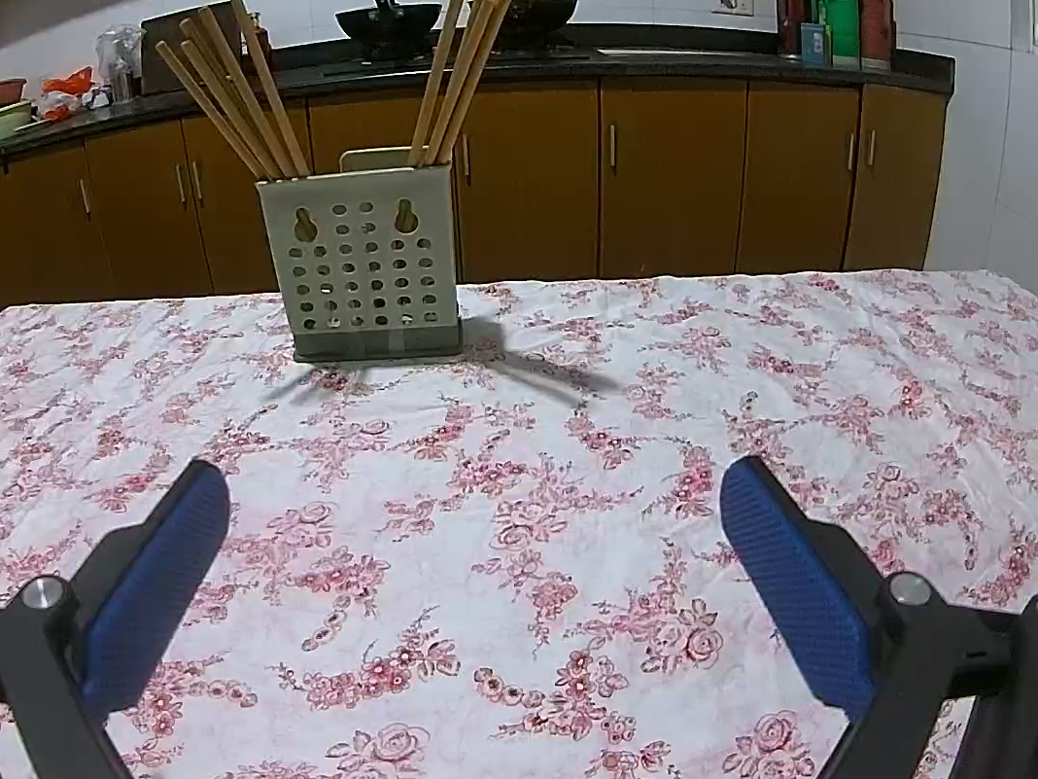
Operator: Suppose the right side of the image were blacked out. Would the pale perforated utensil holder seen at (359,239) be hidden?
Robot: no
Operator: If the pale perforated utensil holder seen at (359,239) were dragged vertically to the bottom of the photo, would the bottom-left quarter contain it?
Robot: yes
